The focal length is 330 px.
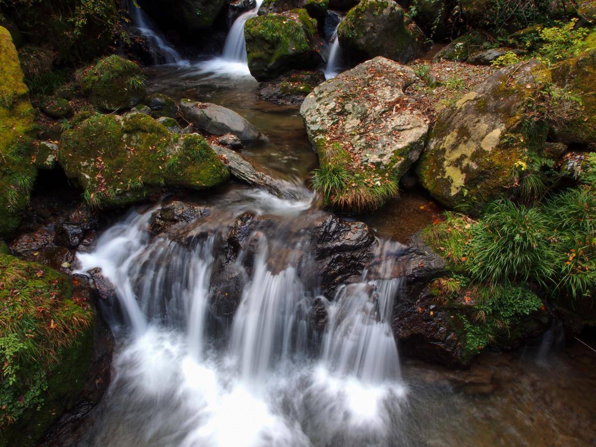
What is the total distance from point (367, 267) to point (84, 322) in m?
4.11

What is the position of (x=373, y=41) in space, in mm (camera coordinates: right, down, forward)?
(2428, -5836, 10703)

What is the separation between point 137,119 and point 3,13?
4.86m

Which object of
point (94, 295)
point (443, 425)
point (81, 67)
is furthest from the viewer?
point (81, 67)

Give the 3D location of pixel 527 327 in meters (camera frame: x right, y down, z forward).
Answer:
(3.42, 1.55, 4.98)

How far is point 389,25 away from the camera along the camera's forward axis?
1054cm

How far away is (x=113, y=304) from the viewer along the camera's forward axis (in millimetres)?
5645

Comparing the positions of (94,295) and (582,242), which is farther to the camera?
(94,295)

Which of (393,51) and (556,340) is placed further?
(393,51)

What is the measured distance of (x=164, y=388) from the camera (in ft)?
16.6

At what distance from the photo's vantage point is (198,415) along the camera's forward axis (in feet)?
15.6

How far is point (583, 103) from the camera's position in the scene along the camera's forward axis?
5.10 metres

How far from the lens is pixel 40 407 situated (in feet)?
13.0

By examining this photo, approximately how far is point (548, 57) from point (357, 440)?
842 centimetres

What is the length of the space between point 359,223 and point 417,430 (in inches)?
120

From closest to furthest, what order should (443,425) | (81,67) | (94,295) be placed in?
(443,425)
(94,295)
(81,67)

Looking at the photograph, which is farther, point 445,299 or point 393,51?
point 393,51

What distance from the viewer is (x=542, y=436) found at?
4.26 metres

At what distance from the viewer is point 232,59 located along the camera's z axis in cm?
1424

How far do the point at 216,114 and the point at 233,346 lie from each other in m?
5.76

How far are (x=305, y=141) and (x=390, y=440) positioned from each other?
21.5 feet

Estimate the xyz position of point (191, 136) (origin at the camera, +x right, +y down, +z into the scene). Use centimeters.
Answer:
(-207, -169, 650)

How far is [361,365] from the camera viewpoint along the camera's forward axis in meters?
5.15
